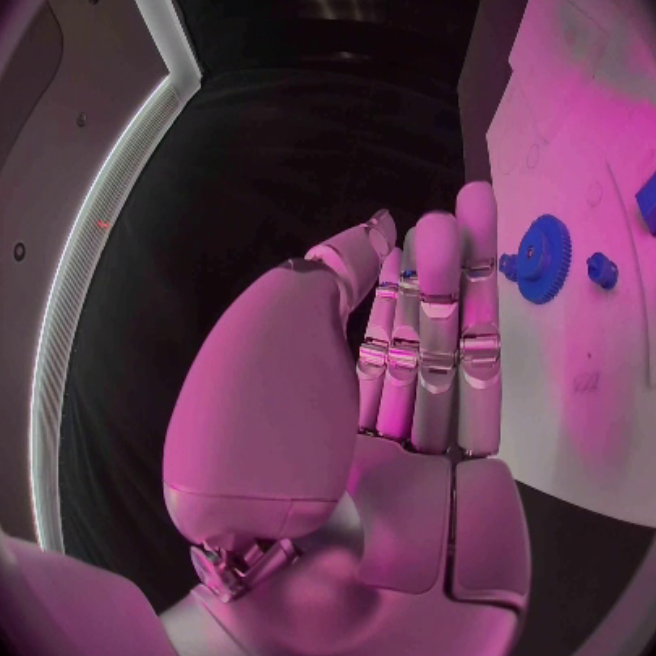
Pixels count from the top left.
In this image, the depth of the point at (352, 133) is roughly 71.7 centimetres.
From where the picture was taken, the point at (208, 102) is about 83.3 centimetres away.
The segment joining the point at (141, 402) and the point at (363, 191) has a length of 103.4 centimetres.
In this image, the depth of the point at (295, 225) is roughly 69.6 centimetres.
